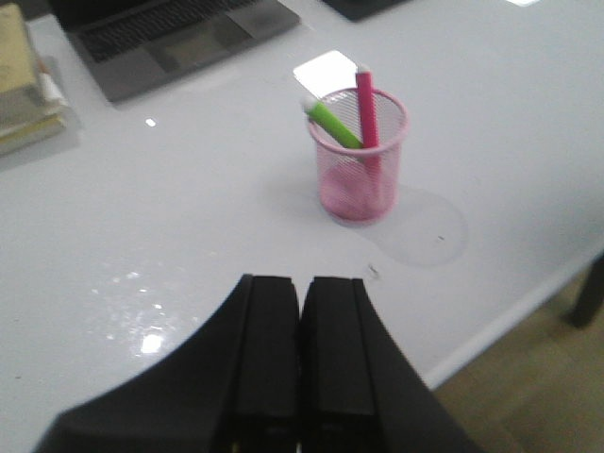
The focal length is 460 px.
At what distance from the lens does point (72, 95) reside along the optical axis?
2.076 feet

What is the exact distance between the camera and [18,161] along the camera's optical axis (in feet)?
1.821

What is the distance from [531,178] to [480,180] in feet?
0.164

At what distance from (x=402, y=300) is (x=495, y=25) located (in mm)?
460

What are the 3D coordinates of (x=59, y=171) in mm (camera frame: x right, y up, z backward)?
(-281, 40, -539)

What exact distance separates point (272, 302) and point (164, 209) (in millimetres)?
409

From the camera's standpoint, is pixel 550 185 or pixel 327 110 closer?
pixel 327 110

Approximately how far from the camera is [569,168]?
1.579ft

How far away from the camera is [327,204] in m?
0.457

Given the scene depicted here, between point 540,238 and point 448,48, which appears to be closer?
point 540,238

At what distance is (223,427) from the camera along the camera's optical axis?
67mm

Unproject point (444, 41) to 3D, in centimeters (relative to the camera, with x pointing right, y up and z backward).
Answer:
(19.6, 22.6, -64.3)

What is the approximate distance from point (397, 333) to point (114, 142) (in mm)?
400

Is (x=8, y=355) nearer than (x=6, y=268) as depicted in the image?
Yes

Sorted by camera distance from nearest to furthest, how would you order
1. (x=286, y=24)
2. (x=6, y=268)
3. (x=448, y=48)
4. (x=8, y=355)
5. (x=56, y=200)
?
(x=8, y=355)
(x=6, y=268)
(x=56, y=200)
(x=448, y=48)
(x=286, y=24)

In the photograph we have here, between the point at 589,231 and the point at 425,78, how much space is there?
272 millimetres

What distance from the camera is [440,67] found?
0.609 metres

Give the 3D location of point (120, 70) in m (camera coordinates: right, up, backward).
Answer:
(-0.253, 0.187, -0.646)

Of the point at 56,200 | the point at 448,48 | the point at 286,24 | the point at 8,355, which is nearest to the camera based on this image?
the point at 8,355

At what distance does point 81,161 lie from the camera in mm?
547

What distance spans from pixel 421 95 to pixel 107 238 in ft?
1.307

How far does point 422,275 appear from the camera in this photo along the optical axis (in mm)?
414

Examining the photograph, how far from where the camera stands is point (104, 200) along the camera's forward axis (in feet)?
1.654
